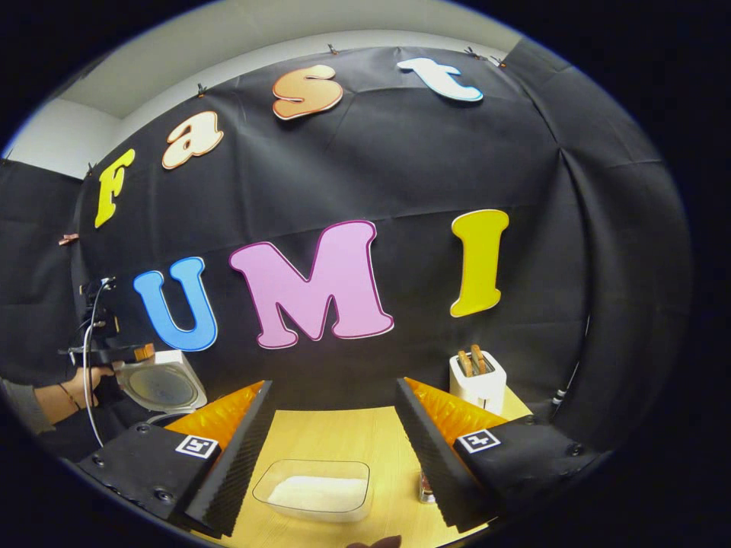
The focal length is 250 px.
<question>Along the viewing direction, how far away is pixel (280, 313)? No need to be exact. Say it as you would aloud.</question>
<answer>fifty-six centimetres</answer>
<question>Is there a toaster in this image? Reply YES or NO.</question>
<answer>YES</answer>
